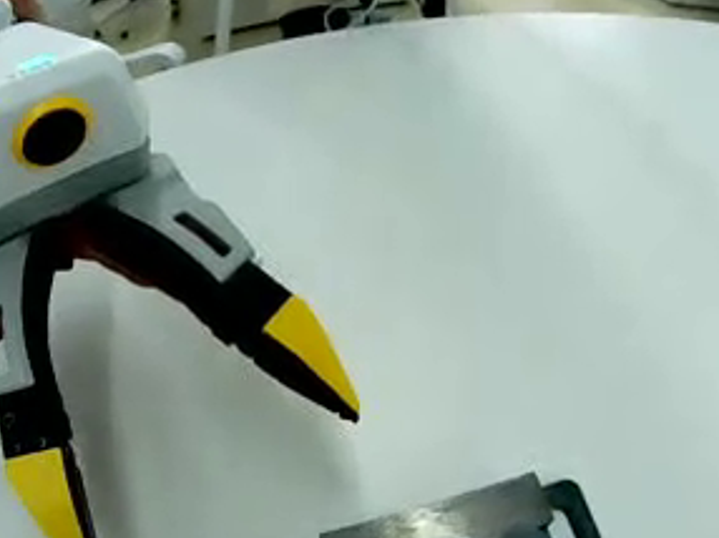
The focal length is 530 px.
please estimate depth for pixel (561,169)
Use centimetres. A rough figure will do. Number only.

36

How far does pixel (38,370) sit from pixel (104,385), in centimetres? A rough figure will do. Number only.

12

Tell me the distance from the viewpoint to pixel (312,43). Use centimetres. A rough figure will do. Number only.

54

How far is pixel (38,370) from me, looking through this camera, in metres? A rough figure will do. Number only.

0.15

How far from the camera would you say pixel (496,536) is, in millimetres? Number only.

158

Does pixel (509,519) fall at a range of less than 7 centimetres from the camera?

no

